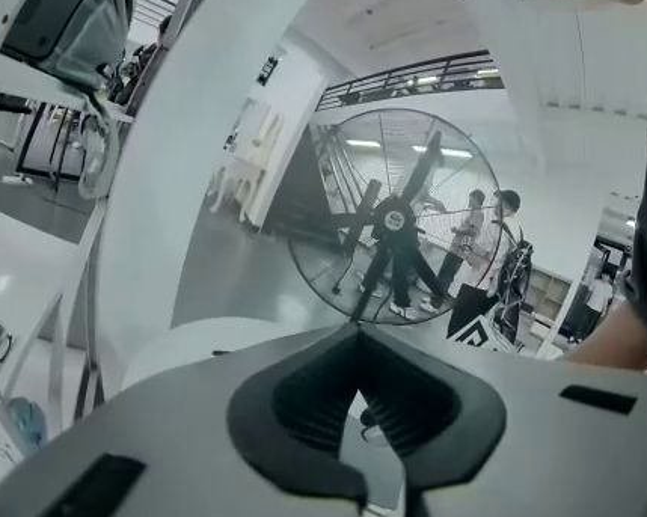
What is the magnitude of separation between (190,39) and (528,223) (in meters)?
3.659

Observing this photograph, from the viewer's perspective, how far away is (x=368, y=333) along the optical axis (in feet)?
0.335

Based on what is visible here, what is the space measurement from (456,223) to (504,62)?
175.0 centimetres

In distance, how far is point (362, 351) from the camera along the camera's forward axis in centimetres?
10.5

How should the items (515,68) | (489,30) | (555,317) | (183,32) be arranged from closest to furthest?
1. (183,32)
2. (489,30)
3. (515,68)
4. (555,317)

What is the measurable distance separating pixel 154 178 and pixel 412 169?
29.39 inches

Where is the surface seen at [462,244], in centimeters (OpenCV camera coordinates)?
(48.7, -3.2, 71.5)

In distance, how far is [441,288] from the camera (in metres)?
0.778

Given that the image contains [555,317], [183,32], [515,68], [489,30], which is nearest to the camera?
[183,32]

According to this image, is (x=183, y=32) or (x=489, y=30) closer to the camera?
(x=183, y=32)

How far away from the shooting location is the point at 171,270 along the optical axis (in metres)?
0.567

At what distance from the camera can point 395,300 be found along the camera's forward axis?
845mm

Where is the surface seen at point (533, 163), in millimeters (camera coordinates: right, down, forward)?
(2888, -1187, 2157)

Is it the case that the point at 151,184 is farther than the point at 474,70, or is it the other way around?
the point at 474,70

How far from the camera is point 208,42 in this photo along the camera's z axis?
1.162 feet

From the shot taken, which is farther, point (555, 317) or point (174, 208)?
point (555, 317)

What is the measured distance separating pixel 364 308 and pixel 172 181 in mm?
777

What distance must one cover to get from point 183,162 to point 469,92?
10.494 feet

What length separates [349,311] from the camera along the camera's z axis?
35.47 inches

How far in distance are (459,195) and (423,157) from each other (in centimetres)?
18.4

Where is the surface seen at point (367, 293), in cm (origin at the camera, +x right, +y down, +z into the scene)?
(17.0, 14.1, 89.9)

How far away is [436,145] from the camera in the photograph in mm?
641

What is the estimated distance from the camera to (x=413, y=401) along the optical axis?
0.072 m
